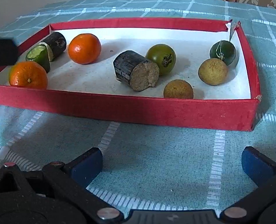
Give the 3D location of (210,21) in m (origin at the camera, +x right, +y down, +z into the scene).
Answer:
(0.102, -0.132, 0.284)

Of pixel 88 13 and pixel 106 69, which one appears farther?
pixel 88 13

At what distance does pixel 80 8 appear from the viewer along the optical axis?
22.33 inches

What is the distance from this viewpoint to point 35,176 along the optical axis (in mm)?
87

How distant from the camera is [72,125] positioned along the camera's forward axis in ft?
0.64

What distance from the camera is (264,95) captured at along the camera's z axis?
197 millimetres

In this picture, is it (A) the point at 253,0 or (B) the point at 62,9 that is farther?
(A) the point at 253,0

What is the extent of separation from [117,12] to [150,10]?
3.14 inches

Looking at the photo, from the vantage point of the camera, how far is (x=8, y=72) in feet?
0.89

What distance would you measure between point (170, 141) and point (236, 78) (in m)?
0.11

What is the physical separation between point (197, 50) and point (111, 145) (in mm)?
182

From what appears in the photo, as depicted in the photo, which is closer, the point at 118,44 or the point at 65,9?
the point at 118,44

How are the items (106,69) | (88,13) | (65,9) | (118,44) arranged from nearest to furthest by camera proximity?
(106,69), (118,44), (88,13), (65,9)

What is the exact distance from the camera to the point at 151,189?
139 millimetres

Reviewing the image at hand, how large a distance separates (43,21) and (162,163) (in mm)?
515

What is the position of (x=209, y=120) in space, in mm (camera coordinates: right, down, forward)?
(56, 7, 164)

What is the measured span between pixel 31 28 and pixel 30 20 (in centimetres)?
10.8

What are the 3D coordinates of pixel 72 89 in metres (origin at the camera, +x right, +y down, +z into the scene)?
(-0.074, -0.025, 0.237)

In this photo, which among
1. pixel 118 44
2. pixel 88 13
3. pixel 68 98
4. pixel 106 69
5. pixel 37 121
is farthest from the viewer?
pixel 88 13

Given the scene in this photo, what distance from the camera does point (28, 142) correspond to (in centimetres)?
18.3

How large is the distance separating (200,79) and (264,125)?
8.3cm

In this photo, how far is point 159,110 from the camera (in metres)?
0.17

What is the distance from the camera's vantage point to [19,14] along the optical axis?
89.8 centimetres
